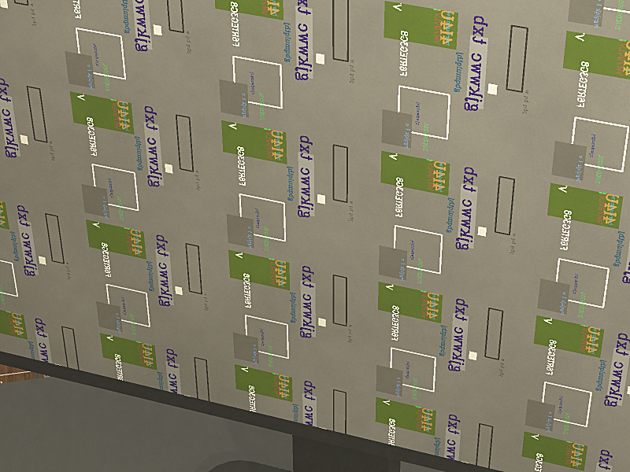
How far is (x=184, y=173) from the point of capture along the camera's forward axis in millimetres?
765

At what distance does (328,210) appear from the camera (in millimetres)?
749

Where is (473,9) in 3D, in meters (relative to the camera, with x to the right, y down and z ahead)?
(0.066, -0.094, 0.657)

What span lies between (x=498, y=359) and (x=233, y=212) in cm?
14.8

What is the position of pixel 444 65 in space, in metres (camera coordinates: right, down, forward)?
(0.055, -0.073, 0.678)

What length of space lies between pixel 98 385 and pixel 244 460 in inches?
6.49

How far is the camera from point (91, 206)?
2.620ft

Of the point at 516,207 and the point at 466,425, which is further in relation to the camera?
the point at 466,425

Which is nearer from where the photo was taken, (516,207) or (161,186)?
(516,207)

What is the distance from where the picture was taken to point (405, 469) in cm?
102.1

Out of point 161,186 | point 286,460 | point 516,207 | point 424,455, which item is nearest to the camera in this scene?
point 516,207

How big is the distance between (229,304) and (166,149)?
0.10 metres

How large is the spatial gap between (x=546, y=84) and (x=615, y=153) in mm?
43

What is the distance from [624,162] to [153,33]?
0.22 metres

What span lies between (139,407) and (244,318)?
0.911ft

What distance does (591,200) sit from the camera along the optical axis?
69.6 centimetres

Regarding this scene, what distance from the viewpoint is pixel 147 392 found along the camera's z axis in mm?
871

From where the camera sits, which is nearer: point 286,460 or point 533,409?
point 533,409

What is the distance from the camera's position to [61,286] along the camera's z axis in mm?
842

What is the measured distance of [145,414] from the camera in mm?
1062

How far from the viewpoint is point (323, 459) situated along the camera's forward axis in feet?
2.86

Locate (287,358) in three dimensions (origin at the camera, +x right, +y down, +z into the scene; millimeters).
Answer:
(-14, 63, 818)

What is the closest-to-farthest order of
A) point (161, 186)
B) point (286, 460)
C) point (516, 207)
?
point (516, 207)
point (161, 186)
point (286, 460)
